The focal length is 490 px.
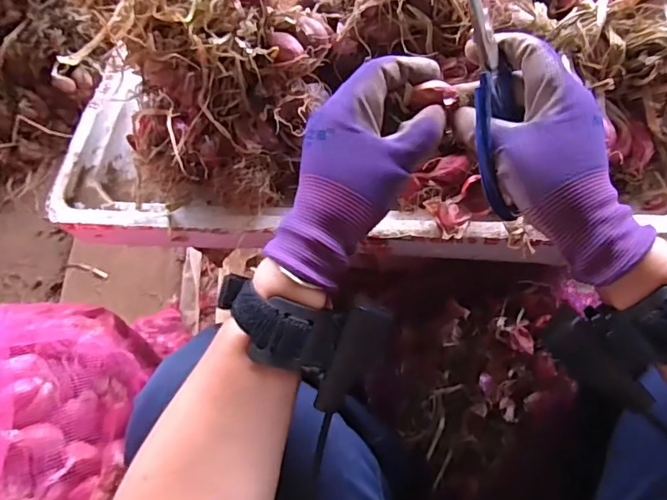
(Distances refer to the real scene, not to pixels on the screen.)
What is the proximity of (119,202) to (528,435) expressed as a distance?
0.441 m

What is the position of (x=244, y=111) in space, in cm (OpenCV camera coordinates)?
(-6.8, -11.3, 40.0)

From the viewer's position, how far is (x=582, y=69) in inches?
14.33

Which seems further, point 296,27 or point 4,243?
point 4,243

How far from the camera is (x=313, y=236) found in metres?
0.288

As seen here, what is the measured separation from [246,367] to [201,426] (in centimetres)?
3.6

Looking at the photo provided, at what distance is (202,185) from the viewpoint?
1.456ft

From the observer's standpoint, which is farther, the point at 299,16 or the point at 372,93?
the point at 299,16

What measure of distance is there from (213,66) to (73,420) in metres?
0.287

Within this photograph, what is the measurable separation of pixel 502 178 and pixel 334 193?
98 millimetres

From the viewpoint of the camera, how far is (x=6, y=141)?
1.043 metres

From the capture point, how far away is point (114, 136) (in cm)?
49.2

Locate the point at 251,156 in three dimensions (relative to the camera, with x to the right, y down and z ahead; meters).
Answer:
(-0.063, -0.077, 0.403)

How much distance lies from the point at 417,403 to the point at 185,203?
31.0 centimetres

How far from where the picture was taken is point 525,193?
0.873ft

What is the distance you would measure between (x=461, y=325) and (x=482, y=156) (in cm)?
28.8

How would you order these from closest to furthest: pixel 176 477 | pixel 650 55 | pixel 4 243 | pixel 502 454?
pixel 176 477 → pixel 650 55 → pixel 502 454 → pixel 4 243

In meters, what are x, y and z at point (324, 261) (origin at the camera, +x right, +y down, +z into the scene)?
(-0.003, 0.005, 0.290)

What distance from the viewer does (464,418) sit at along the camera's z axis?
0.507m

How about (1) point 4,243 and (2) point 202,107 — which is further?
(1) point 4,243

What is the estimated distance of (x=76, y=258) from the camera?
932mm

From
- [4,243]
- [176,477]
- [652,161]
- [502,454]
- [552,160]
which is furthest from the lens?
[4,243]

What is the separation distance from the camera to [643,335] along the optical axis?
256 millimetres
